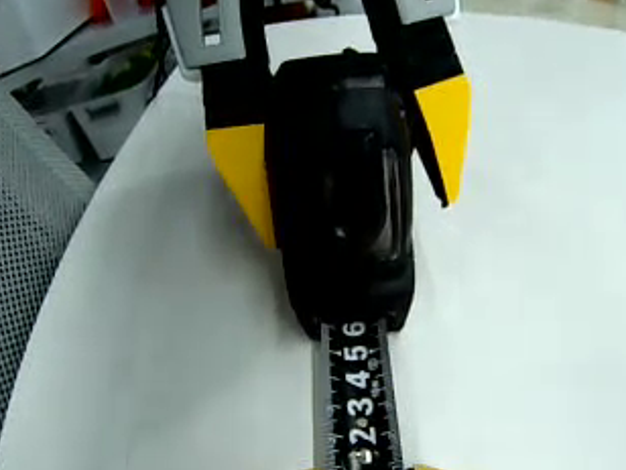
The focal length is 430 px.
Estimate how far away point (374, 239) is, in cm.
13.0
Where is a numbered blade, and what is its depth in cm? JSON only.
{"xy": [358, 450], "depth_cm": 11.9}
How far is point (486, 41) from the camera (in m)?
0.37
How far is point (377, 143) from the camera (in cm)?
12.1
